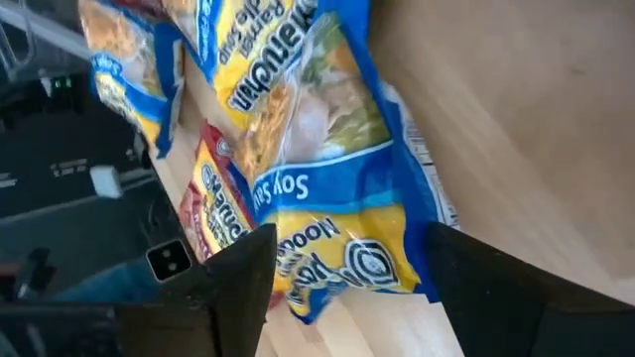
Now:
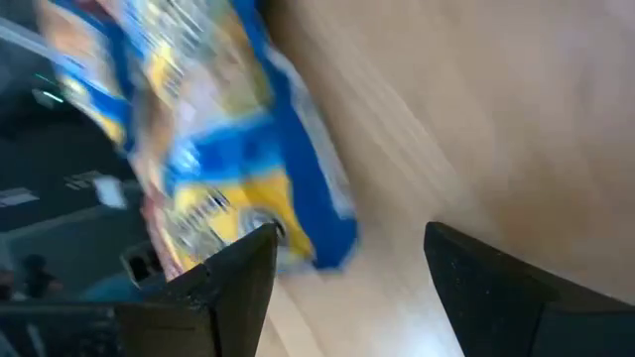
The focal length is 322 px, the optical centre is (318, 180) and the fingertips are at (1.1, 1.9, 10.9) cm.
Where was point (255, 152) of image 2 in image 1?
[371, 181]
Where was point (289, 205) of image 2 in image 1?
[400, 240]
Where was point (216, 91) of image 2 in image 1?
[323, 116]
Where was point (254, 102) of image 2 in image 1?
[367, 133]
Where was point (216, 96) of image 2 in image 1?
[323, 121]
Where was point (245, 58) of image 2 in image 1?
[359, 90]
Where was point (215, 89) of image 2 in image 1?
[322, 114]
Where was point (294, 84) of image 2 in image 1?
[403, 116]
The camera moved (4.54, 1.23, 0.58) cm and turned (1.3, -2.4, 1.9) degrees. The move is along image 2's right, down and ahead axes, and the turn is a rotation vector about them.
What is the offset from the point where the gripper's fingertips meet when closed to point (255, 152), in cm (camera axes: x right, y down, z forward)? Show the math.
In image 1: (371, 181)
Lens distortion: small
Without the rotation = (371, 181) rotated by (-1.3, 2.4, -1.9) degrees = (385, 186)
Shift in x = 385 − 255 = 130 px
Pixels from centre = 385 − 318 = 67 px
Depth = (focal length × move right − pixels from centre × move ahead) / shift = (322 × 4.54 − 67 × 0.58) / 130 = (1461.88 − 38.86) / 130 = 1423.02 / 130 = 10.9 cm
Right of the camera = (x − centre x) × depth / focal length = (255 − 318) × 10.9 / 322 = -2.1 cm
Down from the camera = (y − centre y) × depth / focal length = (152 − 180) × 10.9 / 322 = -0.9 cm
From the fingertips = (right, down, depth) − fingertips = (-2.1, -0.9, 10.9) − (1.1, 1.9, 10.9) = (-3.2, -2.8, 0.0) cm
Would the fingertips close on that exact spot? no
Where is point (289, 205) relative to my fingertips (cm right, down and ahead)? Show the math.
In image 1: (400, 240)
Lens distortion: small
Without the rotation = (400, 240) rotated by (-1.3, 2.4, -1.9) degrees = (417, 245)
Shift in x = 417 − 289 = 128 px
Pixels from centre = 417 − 318 = 99 px
Depth = (focal length × move right − pixels from centre × move ahead) / shift = (322 × 4.54 − 99 × 0.58) / 128 = (1461.88 − 57.42) / 128 = 1404.46 / 128 = 11.0 cm
Right of the camera = (x − centre x) × depth / focal length = (289 − 318) × 11.0 / 322 = -1.0 cm
Down from the camera = (y − centre y) × depth / focal length = (205 − 180) × 11.0 / 322 = 0.9 cm
From the fingertips = (right, down, depth) − fingertips = (-1.0, 0.9, 11.0) − (1.1, 1.9, 10.9) = (-2.1, -1.0, 0.1) cm
Would the fingertips close on that exact spot? maybe
